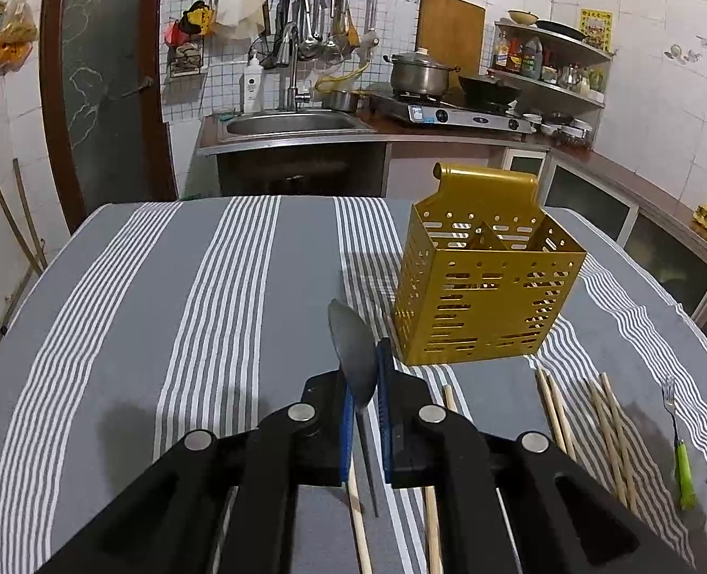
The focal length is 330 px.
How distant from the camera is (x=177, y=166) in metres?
1.307

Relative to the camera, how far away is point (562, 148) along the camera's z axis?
1328 millimetres

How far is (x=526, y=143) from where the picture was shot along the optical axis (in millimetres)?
1249

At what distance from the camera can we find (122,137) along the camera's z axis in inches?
43.86

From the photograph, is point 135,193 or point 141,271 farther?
point 135,193

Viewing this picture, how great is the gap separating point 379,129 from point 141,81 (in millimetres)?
1064

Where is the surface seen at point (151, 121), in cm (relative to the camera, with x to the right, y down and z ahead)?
(-90.5, -71.5, 113.1)

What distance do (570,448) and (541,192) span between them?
1.571m

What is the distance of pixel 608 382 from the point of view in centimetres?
27.0

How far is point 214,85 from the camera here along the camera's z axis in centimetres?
114.6

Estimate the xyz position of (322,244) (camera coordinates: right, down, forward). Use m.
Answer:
(-0.041, -0.057, 0.440)

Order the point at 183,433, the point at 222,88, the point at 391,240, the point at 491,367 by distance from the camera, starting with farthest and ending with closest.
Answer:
1. the point at 222,88
2. the point at 391,240
3. the point at 491,367
4. the point at 183,433

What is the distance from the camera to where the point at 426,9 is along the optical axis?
3.921 ft

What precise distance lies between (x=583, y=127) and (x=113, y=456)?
7.352 ft

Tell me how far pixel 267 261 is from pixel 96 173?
143.9 cm

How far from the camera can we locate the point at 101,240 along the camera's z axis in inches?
15.73

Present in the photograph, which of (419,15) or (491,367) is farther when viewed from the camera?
(419,15)

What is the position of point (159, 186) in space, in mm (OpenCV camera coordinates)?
(-924, -464, 1328)

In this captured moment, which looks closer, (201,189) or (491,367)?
(491,367)

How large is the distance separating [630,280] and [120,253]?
2.658ft

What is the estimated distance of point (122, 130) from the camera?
109.8 centimetres

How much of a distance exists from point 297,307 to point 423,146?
1.010 metres

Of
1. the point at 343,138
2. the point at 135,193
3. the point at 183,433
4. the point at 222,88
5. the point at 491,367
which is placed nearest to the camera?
the point at 183,433
